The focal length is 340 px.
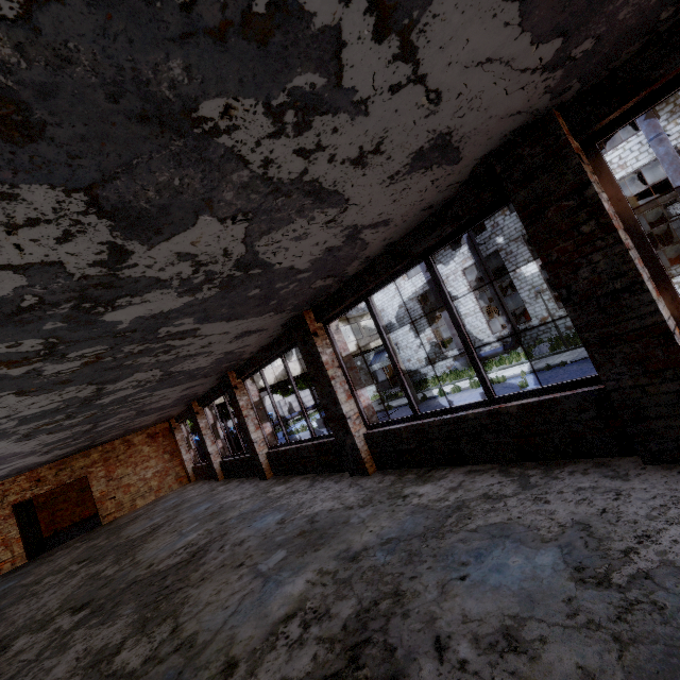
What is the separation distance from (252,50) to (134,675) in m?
4.84

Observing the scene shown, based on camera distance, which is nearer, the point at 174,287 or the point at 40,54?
the point at 40,54

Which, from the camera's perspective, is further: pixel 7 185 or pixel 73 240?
pixel 73 240

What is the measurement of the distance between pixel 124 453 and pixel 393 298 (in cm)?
2219

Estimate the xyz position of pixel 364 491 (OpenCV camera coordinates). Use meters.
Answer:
(0.39, 2.38, 5.34)

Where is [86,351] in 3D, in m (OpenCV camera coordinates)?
(-2.98, 0.13, 4.00)

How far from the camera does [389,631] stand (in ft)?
7.80

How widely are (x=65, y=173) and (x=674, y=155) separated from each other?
2208 centimetres

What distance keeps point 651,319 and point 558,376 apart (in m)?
11.3

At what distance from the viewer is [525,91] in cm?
256

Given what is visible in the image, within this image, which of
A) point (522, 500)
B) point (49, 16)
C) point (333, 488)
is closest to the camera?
point (49, 16)

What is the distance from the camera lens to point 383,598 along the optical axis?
2.74m

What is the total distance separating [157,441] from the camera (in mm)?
16531

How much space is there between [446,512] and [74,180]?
4140mm

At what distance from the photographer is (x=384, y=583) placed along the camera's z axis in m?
2.92

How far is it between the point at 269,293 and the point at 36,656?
5.52 metres

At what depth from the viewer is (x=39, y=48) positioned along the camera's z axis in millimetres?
1185

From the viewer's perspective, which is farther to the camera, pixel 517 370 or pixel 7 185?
pixel 517 370

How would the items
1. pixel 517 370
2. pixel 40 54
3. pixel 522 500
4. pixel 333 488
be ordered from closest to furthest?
pixel 40 54 < pixel 522 500 < pixel 333 488 < pixel 517 370

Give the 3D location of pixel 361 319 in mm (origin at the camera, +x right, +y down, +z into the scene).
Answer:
(1900, -1807, 29656)

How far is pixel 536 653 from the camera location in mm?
1818

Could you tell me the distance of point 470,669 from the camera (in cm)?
188

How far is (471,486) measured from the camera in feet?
13.2
